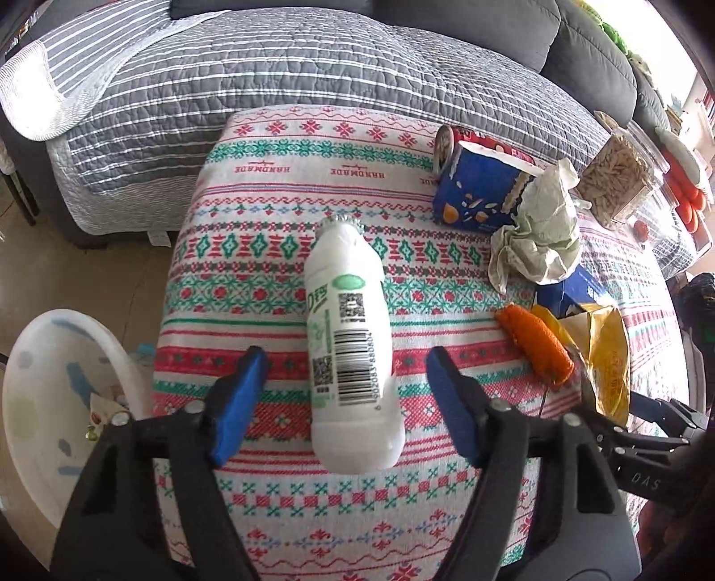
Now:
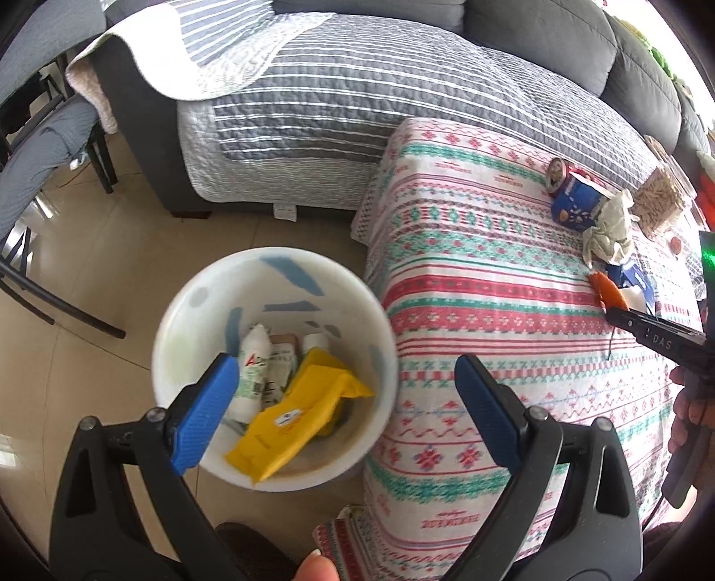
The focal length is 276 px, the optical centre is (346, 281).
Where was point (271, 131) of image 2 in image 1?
[117, 157]
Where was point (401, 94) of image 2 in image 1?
[231, 85]
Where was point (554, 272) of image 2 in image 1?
[419, 316]
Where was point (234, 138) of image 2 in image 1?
[89, 170]
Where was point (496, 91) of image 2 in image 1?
[366, 57]
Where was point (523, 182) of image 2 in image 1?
[385, 170]
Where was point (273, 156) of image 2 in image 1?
[125, 183]
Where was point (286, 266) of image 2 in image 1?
[75, 328]
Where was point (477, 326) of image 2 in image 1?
hidden
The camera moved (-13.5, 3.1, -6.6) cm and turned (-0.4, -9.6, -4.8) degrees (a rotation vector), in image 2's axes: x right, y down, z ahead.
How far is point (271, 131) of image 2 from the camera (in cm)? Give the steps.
Match in image 1: (117, 157)
Lens distortion: too large to triangulate
Depth by eye ≈ 35.2 cm
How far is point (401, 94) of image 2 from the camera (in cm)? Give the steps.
Match in image 1: (231, 85)
Lens distortion: too large to triangulate
Depth by eye ≈ 29.1 cm
